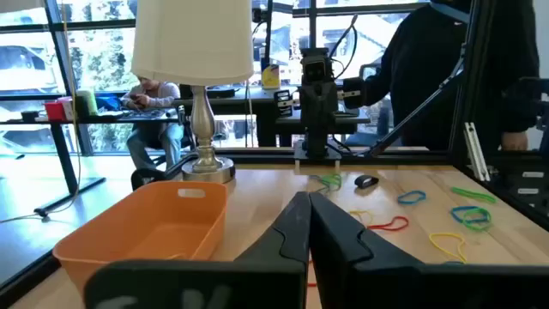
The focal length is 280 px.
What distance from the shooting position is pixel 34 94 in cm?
307.3

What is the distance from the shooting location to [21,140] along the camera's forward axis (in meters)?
3.500

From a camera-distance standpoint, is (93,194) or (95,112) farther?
(93,194)

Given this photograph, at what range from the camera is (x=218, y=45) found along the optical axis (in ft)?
1.730

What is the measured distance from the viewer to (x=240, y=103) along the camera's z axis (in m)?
1.562

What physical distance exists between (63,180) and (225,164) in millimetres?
3663

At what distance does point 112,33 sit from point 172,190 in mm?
3245

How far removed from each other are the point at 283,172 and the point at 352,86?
271 millimetres

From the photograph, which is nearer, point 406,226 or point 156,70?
point 406,226

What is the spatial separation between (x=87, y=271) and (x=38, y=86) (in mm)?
3843

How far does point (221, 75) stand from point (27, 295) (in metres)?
0.428

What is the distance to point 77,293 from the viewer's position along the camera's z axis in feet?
1.084

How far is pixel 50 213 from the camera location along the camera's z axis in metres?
2.624

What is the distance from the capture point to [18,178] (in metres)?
3.467

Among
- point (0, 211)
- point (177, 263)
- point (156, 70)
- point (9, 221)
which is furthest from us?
point (0, 211)

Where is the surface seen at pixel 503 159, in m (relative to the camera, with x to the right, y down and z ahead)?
(0.588, 0.004, 0.712)

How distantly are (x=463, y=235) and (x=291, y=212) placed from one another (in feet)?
1.476

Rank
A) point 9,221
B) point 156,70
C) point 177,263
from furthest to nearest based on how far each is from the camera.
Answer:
point 9,221 → point 156,70 → point 177,263

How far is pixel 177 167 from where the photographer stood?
0.695 meters

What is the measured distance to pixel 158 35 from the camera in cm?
50.8

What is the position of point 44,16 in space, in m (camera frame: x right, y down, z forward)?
(-2.435, -1.473, 2.879)

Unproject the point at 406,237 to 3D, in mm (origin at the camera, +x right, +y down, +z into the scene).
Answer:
(198, 122, 424)

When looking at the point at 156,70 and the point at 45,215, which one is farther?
the point at 45,215
